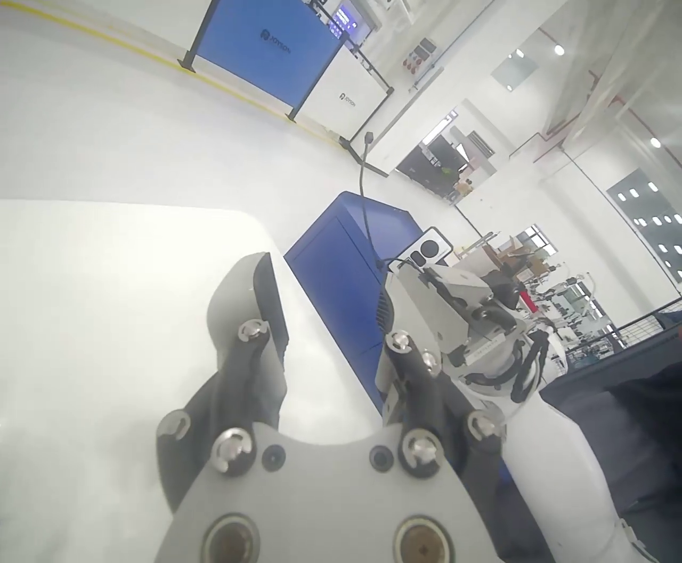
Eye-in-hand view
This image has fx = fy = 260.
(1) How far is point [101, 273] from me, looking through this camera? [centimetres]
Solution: 29.2 cm.
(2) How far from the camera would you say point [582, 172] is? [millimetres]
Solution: 4904 mm.
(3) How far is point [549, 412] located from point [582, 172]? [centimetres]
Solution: 721.8 cm.
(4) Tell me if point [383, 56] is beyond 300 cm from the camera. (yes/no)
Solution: Yes.
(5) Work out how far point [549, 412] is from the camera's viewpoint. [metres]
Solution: 0.264 m.
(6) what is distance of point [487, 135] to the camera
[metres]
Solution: 5.336 m.
